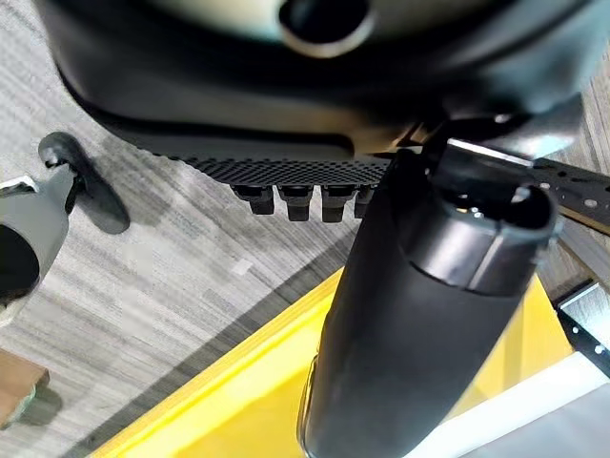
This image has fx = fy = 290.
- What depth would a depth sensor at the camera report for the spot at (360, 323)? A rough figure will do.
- Somewhere near 53 mm.
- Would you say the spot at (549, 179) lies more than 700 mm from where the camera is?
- no
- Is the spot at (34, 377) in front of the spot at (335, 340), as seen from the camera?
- no
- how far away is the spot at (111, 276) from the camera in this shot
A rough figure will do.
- Estimated at 561 mm.
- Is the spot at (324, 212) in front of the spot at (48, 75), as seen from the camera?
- yes
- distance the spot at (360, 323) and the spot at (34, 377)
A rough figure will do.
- 898 mm
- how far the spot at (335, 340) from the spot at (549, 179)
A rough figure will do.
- Just about 341 mm.
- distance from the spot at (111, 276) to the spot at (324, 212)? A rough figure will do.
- Best guess: 561 mm.
